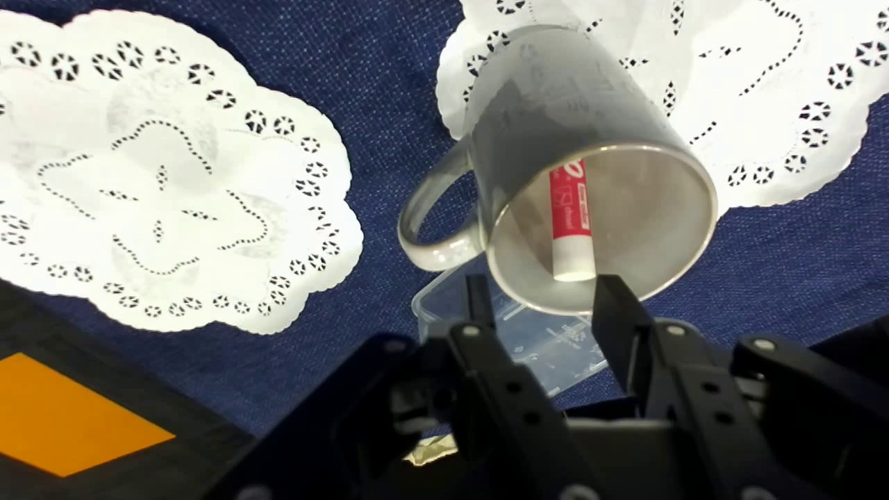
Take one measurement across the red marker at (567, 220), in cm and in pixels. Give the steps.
Actual size ≈ 1.5 cm
Opposite edges: (552, 222), (589, 219)
Size in the image = √((589 - 552)² + (222 - 219)²) = 37 px
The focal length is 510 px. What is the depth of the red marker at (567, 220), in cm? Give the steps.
Distance from the camera = focal length × actual size / size in the image = 510 × 1.5 / 37 = 20.7 cm
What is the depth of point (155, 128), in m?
0.276
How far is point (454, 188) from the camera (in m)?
0.316
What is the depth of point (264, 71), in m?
0.259
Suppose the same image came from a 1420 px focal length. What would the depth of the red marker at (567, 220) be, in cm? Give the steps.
Distance from the camera = focal length × actual size / size in the image = 1420 × 1.5 / 37 = 57.6 cm
